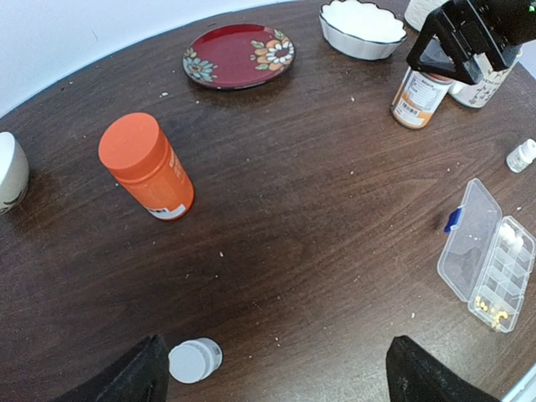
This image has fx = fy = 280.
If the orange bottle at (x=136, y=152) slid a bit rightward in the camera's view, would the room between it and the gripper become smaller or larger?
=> smaller
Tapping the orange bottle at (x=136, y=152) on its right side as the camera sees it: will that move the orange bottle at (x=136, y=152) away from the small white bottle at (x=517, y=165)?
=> yes
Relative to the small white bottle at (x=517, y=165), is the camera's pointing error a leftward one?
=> yes
